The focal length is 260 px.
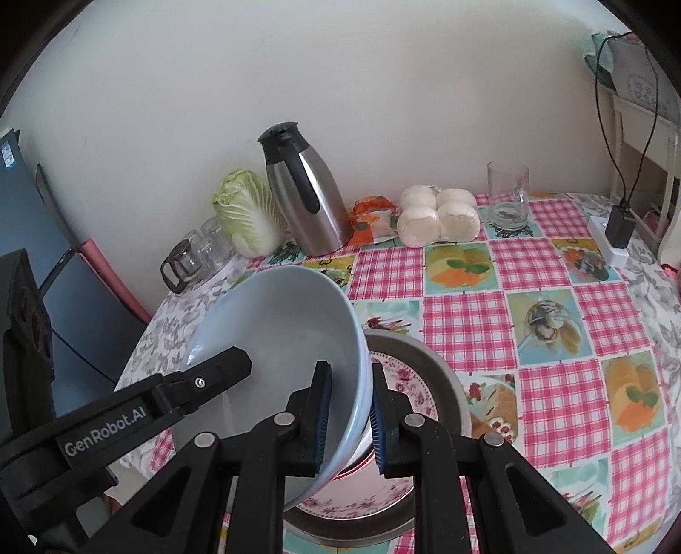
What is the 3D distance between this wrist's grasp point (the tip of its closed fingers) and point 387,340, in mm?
160

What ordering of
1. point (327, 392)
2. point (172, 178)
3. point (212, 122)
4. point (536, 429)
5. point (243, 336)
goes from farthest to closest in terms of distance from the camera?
1. point (172, 178)
2. point (212, 122)
3. point (536, 429)
4. point (243, 336)
5. point (327, 392)

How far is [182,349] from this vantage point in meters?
0.484

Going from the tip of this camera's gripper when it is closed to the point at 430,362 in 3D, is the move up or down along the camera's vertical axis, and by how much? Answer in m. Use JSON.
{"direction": "down", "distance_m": 0.025}

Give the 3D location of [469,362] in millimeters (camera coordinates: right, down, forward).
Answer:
(151, 75, 286)

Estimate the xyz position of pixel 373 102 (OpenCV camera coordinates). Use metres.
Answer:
(0.060, -0.421, 0.440)

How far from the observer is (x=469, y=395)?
25.9 centimetres

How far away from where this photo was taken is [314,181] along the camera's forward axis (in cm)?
43.6

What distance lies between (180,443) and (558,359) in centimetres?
37.3

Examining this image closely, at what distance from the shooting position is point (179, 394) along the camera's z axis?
0.282ft

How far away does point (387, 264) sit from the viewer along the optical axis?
1.465 feet

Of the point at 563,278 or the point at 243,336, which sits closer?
the point at 243,336

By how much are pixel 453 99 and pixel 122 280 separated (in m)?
1.802

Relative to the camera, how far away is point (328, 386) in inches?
3.91

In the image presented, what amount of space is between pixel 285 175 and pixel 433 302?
0.333 metres

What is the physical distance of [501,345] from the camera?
0.928 ft

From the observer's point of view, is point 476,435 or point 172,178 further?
point 172,178

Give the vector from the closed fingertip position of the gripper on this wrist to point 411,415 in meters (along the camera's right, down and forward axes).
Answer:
(0.020, 0.000, -0.053)

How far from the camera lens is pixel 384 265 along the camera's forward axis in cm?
44.5

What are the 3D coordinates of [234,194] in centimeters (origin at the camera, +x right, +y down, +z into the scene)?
(-22.7, -21.6, 47.0)

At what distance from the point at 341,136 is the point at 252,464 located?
0.617m

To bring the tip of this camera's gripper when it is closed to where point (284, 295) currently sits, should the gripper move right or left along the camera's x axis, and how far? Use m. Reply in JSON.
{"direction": "left", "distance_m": 0.032}

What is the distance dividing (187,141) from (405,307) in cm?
73.3

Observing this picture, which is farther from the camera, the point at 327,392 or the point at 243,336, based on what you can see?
the point at 243,336

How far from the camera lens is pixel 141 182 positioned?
2.166 feet

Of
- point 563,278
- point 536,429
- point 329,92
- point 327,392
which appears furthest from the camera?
point 329,92

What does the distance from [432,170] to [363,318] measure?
1.304ft
